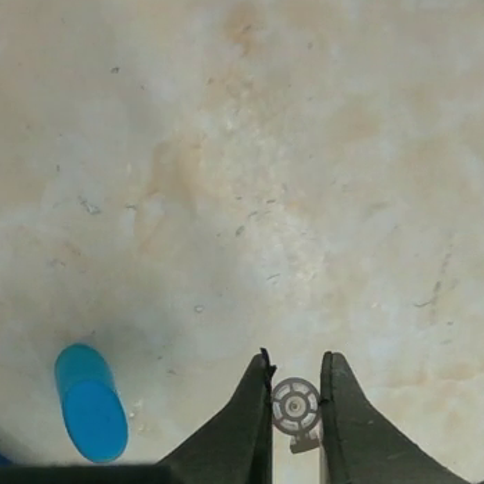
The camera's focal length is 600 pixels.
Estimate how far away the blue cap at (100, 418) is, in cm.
15.3
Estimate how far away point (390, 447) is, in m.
0.089
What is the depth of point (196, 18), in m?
0.179
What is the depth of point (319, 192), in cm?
20.7
